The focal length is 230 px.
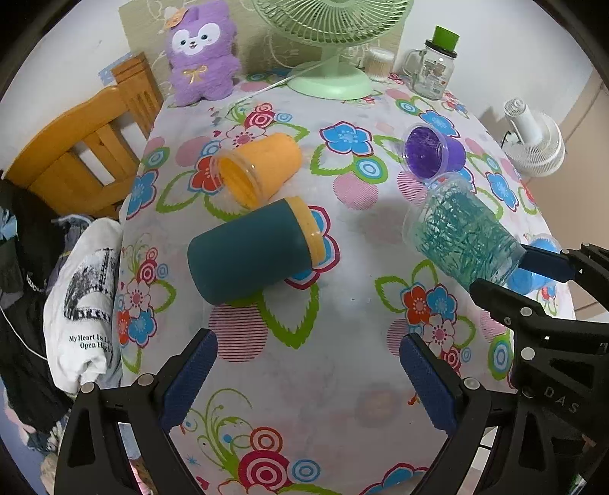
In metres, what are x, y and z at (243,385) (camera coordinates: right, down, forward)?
(-0.057, 0.109, 0.187)

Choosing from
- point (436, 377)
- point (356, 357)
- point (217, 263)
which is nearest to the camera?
point (436, 377)

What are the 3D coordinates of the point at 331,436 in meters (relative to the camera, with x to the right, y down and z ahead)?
(0.022, 0.157, 0.172)

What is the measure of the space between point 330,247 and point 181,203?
0.19 meters

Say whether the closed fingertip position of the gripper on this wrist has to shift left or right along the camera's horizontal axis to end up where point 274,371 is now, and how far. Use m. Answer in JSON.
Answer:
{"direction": "left", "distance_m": 0.029}

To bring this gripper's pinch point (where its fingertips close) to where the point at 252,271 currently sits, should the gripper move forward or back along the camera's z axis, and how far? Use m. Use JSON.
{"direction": "forward", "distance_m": 0.048}

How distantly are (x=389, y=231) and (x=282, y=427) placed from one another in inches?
8.93

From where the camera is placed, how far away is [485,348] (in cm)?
20.0

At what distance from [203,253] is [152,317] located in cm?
10.7

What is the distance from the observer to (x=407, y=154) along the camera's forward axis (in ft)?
0.91

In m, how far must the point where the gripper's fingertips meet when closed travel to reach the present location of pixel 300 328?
0.08

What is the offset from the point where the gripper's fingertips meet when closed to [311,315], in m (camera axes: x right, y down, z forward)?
(0.005, 0.012, 0.082)

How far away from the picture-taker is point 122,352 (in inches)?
7.30

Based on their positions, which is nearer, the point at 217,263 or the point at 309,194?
the point at 217,263

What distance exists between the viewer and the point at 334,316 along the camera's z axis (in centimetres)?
21.3

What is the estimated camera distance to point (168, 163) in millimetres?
278

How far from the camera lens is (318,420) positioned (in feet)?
0.58

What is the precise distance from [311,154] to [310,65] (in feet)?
0.88

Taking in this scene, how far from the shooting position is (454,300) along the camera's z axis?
220 millimetres

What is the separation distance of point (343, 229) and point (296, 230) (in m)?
0.08

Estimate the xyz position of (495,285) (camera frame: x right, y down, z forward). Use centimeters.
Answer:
(11.0, 1.2, 10.3)

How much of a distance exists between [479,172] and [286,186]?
12.90 inches

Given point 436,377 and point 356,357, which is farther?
point 356,357

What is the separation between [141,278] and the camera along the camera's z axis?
0.709 feet

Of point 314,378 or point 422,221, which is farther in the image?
point 314,378

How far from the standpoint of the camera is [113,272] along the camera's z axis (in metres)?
0.35

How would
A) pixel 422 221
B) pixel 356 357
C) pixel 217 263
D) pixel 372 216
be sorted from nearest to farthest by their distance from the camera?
pixel 422 221 < pixel 217 263 < pixel 356 357 < pixel 372 216
